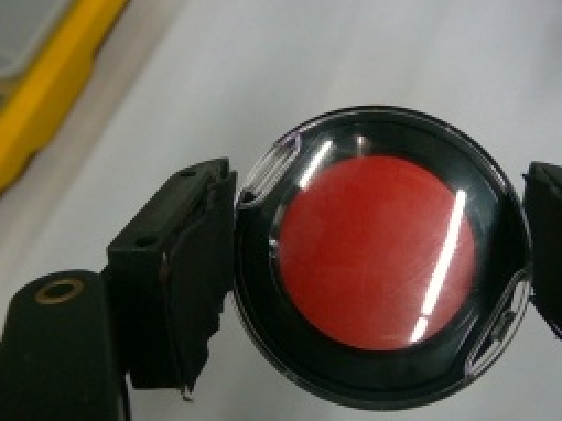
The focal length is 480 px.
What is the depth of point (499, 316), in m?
0.082
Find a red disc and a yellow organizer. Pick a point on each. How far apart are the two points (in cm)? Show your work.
Red disc: pixel (375, 250), depth ~ 8.5 cm
Yellow organizer: pixel (1, 139), depth ~ 23.4 cm
Offset across the image ~ 17.4 cm
Depth offset = 23.4 - 8.5 = 14.9 cm
Total distance = sqrt(offset across the image**2 + depth offset**2) = sqrt(17.4**2 + 14.9**2) = 22.9 cm
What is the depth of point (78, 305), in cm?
6.1
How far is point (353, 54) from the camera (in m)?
0.272
